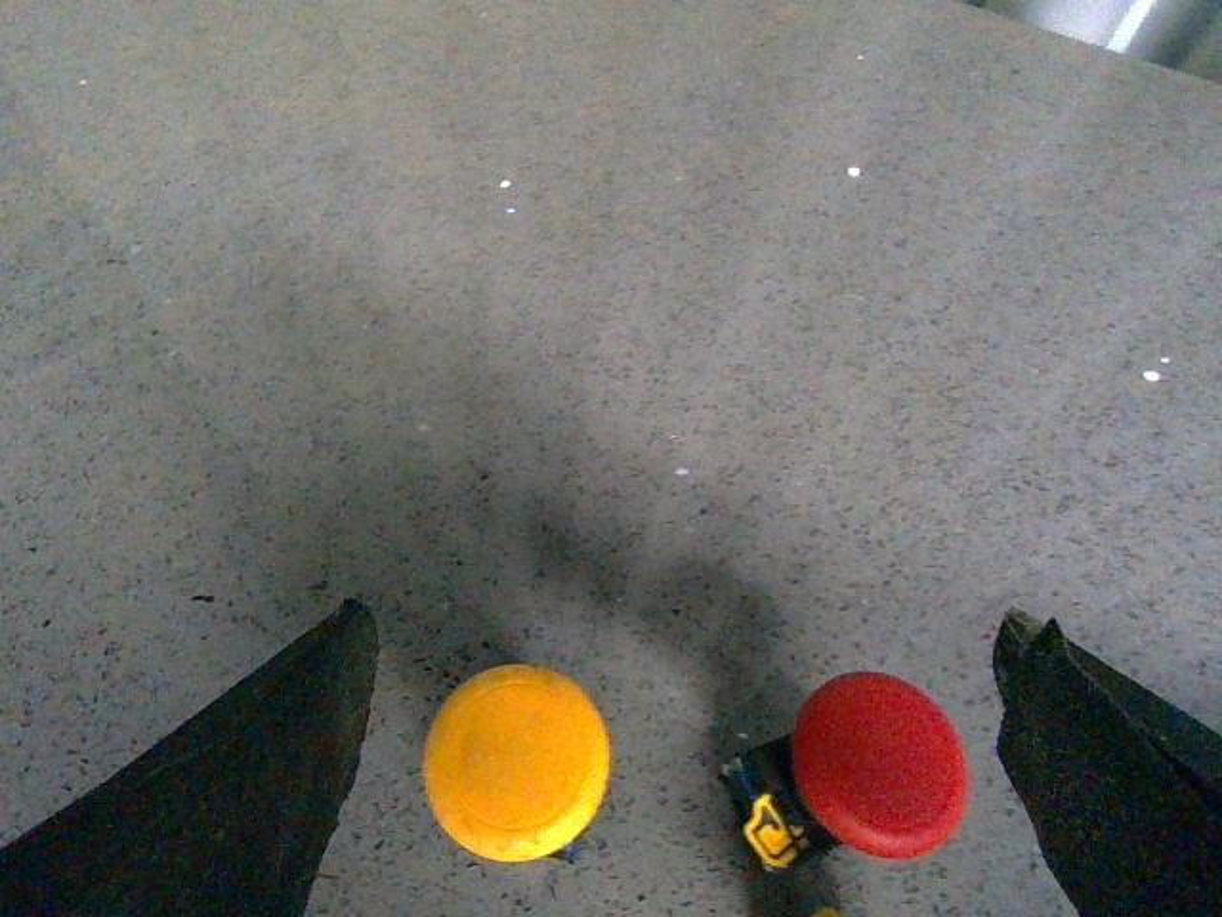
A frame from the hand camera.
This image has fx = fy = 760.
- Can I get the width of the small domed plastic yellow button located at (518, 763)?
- The real-world width of the small domed plastic yellow button located at (518, 763) is close to 3.7 cm.
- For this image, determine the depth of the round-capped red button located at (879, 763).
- Relative to the camera, the round-capped red button located at (879, 763) sits at a depth of 15.7 cm.
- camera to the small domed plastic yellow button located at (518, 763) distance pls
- The estimated depth of the small domed plastic yellow button located at (518, 763) from the camera is 14.7 cm.
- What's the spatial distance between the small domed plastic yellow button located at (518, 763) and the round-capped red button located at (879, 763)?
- The direct distance between the small domed plastic yellow button located at (518, 763) and the round-capped red button located at (879, 763) works out to 7.4 cm.
